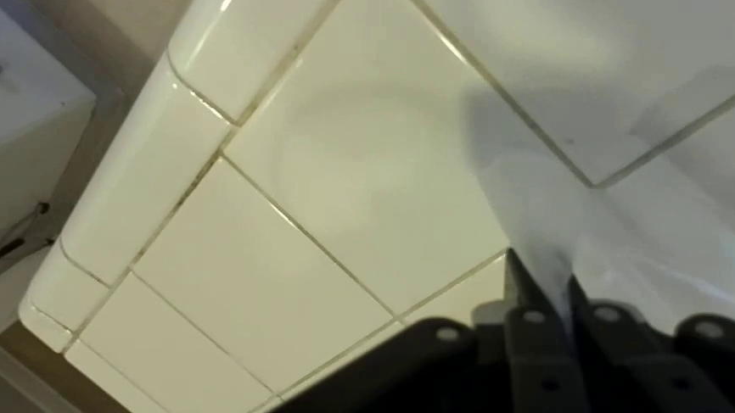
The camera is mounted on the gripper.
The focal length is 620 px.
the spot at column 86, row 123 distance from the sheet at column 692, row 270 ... 166 cm
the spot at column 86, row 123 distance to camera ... 164 cm
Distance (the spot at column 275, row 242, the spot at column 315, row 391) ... 18 cm
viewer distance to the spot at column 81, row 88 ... 155 cm
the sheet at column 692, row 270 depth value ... 21 cm
